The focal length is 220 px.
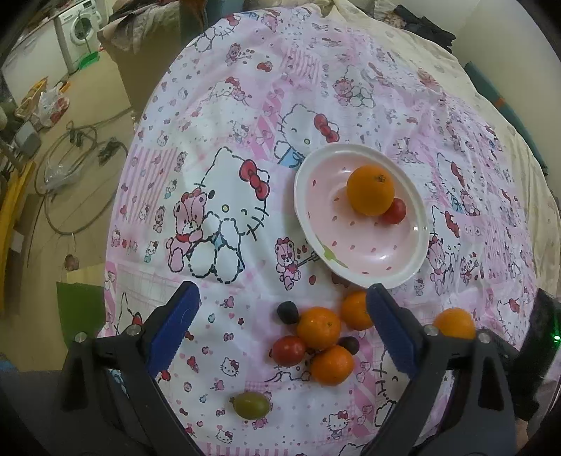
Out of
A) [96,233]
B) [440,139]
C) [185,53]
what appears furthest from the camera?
[96,233]

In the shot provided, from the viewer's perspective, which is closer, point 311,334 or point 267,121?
point 311,334

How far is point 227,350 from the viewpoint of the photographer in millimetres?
166

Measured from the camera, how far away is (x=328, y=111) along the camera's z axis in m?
0.317

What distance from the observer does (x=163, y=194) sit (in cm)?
21.4

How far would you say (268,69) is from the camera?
30.5 cm

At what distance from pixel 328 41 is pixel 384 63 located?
199mm

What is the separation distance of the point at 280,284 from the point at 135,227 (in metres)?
0.180

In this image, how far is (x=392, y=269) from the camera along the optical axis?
0.237m

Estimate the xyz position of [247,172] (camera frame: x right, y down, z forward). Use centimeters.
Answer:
(-3.6, -5.6, 22.1)

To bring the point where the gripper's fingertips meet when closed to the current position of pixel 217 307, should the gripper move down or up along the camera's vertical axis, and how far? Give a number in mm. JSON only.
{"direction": "down", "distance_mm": 39}

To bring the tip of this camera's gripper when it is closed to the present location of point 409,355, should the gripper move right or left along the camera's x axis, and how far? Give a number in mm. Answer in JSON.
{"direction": "right", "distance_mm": 47}

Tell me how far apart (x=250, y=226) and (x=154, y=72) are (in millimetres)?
676

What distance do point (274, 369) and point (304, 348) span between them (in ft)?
0.127

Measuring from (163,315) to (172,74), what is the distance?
323 millimetres

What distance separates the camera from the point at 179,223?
19.6 centimetres

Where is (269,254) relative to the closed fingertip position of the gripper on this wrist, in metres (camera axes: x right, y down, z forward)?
(-0.012, -0.006, 0.078)

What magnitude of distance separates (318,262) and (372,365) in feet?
0.462

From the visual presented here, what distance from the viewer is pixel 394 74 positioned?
1.467 feet

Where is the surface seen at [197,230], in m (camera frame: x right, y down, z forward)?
(-0.079, 0.005, 0.193)

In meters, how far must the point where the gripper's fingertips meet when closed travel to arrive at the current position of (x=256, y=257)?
0.077

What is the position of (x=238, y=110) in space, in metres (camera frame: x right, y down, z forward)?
(-0.057, -0.152, 0.253)

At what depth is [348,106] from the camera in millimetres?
334

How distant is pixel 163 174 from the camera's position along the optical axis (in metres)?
0.227

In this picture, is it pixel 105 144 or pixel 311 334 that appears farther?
pixel 105 144

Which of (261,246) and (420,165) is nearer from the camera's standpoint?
(261,246)

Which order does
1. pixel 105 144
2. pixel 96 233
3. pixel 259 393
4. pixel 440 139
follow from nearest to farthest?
pixel 259 393
pixel 440 139
pixel 96 233
pixel 105 144
